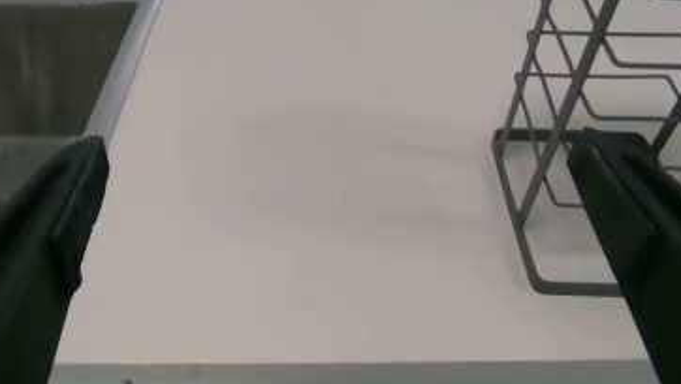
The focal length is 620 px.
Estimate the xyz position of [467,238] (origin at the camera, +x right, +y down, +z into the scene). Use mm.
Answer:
(80, 29, 397)

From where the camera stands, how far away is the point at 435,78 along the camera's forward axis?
53.2cm

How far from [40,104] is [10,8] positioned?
10.7 cm

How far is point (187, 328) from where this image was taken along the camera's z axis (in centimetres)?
33.7

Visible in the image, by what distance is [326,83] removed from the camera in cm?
51.8

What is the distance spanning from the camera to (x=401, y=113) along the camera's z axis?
49.0cm

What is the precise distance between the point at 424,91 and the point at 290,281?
0.23 meters

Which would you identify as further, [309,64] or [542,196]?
[309,64]

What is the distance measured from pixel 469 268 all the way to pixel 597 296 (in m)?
0.07

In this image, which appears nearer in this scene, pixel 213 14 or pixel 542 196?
pixel 542 196

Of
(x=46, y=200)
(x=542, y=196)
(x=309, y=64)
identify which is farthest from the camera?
(x=309, y=64)

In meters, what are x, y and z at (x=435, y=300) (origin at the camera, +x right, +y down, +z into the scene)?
(0.055, 0.063, 0.361)

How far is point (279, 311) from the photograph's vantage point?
34.9 centimetres

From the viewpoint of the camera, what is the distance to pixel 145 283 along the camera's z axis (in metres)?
0.36

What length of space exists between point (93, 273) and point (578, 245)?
0.981 ft

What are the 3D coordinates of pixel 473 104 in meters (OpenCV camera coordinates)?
(0.107, -0.071, 0.506)

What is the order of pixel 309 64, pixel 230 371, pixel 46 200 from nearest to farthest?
1. pixel 46 200
2. pixel 230 371
3. pixel 309 64

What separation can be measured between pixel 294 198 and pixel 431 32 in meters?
0.26

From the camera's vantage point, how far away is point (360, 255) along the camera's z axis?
15.07 inches

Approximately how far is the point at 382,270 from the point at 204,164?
0.15 m

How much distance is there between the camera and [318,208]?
0.41m

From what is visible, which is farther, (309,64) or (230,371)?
(309,64)

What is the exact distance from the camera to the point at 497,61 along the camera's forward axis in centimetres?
55.8
